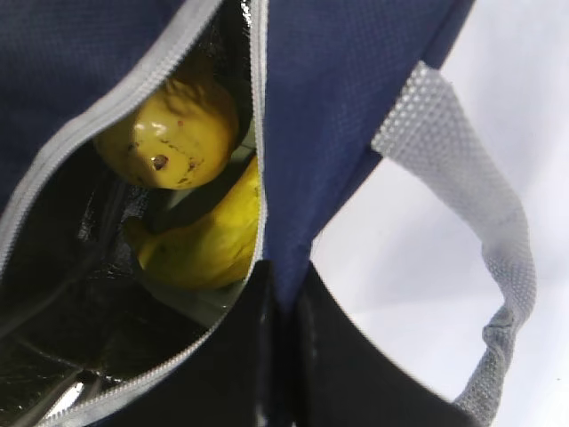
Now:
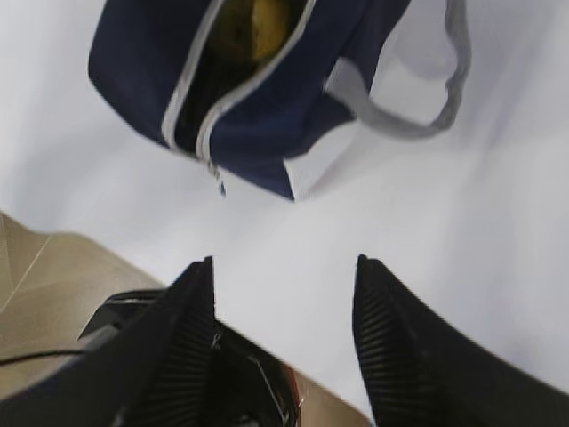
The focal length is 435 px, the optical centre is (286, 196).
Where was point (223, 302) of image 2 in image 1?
out of view
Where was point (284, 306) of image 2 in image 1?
out of view
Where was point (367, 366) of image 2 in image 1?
on the gripper
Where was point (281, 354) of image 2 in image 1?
out of view
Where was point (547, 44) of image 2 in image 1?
out of view
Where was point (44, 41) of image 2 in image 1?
out of view
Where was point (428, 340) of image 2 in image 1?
on the gripper
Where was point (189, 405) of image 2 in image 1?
on the gripper
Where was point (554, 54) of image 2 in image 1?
out of view
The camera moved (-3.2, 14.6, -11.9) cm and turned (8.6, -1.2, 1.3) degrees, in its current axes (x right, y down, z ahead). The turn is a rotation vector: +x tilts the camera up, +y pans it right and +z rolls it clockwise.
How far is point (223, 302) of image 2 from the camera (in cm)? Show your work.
Match in image 1: out of view, so can't triangulate
Depth by eye ≈ 41.9 cm
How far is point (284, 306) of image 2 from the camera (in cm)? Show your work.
Match in image 1: out of view, so can't triangulate
Depth by eye ≈ 41.2 cm
